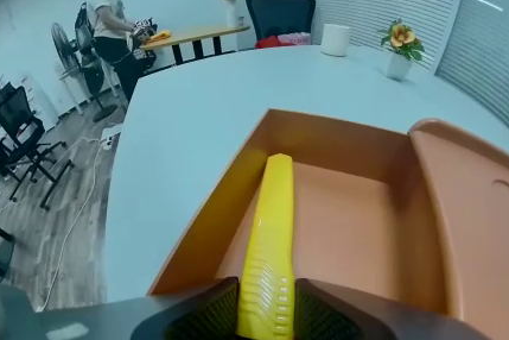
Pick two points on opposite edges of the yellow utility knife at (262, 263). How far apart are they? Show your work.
Physical span ≈ 2.9 cm
Opposite edges: (245, 263), (292, 265)
Apparent span = √((292 - 245)² + (265 - 263)²) = 47 px
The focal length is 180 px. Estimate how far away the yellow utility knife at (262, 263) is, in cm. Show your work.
Depth = focal length · physical span / apparent span = 180 · 2.9 / 47 = 11.1 cm
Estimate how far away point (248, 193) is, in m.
0.146
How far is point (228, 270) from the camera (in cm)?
12.1
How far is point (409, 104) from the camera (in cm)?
28.1
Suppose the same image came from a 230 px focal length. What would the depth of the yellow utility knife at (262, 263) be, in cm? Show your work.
Depth = focal length · physical span / apparent span = 230 · 2.9 / 47 = 14.2 cm
